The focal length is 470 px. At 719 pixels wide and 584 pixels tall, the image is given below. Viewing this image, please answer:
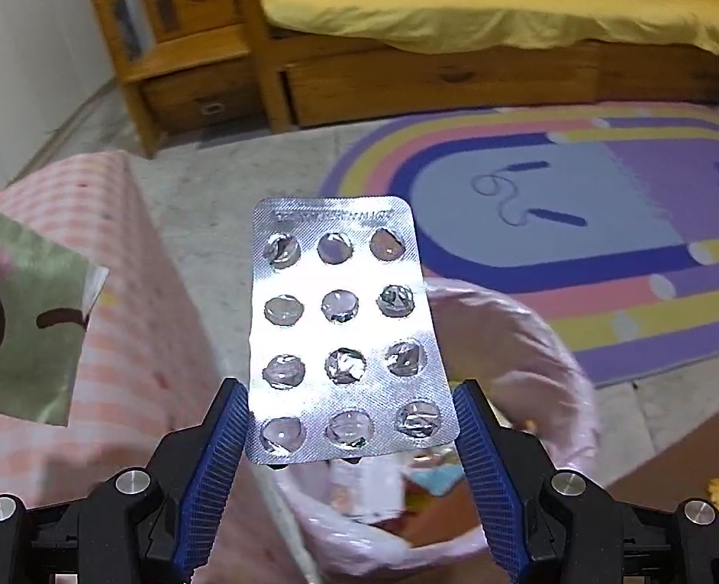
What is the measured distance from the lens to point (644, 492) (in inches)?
10.21

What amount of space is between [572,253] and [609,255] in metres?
0.076

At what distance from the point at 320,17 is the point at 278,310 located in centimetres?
116.6

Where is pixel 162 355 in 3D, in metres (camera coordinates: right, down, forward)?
(-0.153, 0.050, 0.344)

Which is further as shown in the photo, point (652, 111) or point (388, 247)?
point (652, 111)

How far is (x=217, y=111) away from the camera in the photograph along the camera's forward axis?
4.590 feet

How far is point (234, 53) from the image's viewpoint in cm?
117.2

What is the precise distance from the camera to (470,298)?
43.4 cm

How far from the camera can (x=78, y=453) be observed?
0.203 m

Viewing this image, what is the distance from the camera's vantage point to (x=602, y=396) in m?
0.618

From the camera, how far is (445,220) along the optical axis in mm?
939

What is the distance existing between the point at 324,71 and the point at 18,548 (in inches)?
51.59

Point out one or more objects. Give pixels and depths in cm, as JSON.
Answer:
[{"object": "blister pack", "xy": [344, 322], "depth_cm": 14.0}, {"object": "bin", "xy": [535, 353], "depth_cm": 40.0}]

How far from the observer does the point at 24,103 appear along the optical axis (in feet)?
4.611

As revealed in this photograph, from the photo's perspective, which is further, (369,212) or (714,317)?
(714,317)

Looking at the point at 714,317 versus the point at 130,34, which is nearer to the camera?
the point at 714,317

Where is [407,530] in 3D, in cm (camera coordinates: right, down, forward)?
(4.1, 20.2, 36.2)

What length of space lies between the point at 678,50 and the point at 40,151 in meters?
2.358
